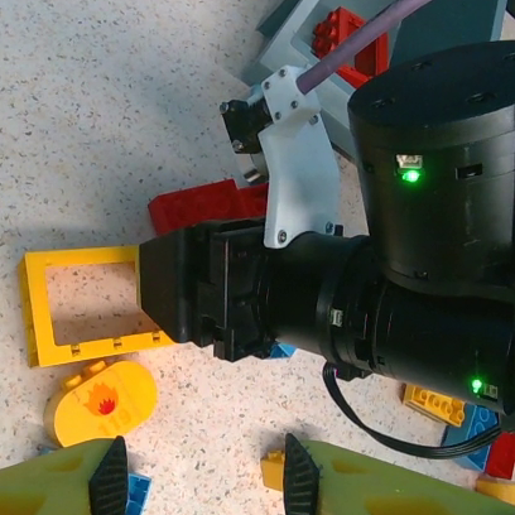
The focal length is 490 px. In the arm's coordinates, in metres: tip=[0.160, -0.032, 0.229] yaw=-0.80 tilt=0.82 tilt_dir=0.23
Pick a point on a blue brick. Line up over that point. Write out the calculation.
Blue brick: at (139, 482)
Going straight down, the gripper lands at: (25, 408)
Gap right in the image ≈ 0.066 m
Gap up in the image ≈ -0.044 m
Image right, in the arm's axes = (cos(yaw), sin(yaw)) = (cos(-0.80), sin(-0.80)) = (0.697, -0.717)
Image up, in the arm's axes = (-sin(yaw), cos(yaw)) = (0.717, 0.697)
Move = gap right × image right + gap up × image up = 0.066 × (0.697, -0.717) + (-0.044) × (0.717, 0.697) = (0.014, -0.078) m
Target = tip + move = (0.160, -0.032) + (0.014, -0.078) = (0.174, -0.110) m
Distance to move = √(0.014² + (-0.078)²) = 0.079 m
Lined up already (within 0.02 m)? 0.079 ≥ 0.02, so no
